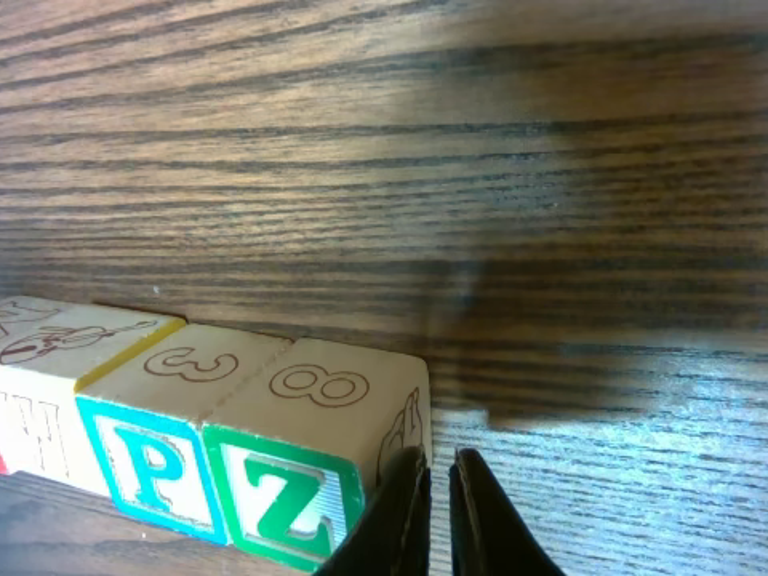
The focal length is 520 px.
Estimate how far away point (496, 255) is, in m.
0.090
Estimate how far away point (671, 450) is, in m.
0.094
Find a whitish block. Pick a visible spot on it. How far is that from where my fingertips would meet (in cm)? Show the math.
Where the fingertips would meet: at (435, 476), depth ≈ 9.5 cm
Whitish block: at (144, 407), depth ≈ 9.1 cm
Ahead = object depth - fingertip depth = 9.1 - 9.5 = -0.4 cm
Right of the fingertips ≈ -5.1 cm
Down from the fingertips ≈ -1.3 cm
Total distance = √(ahead² + right² + down²) = √((-0.4)² + (-5.1)² + (-1.3)²) = 5.3 cm
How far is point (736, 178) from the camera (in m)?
0.073
